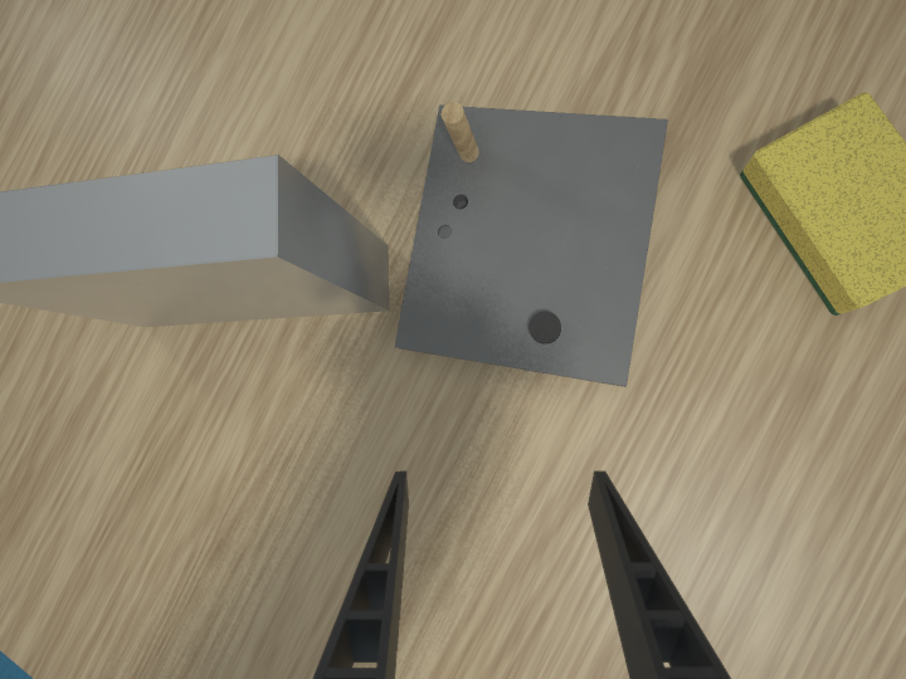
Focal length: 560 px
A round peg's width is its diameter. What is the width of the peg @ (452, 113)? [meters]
0.013 m.

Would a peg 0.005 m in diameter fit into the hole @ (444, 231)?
Yes.

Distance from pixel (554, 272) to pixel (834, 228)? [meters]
0.153 m.

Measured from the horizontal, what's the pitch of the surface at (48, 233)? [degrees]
0 deg.

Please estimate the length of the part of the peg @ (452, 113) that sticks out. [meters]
0.053 m.

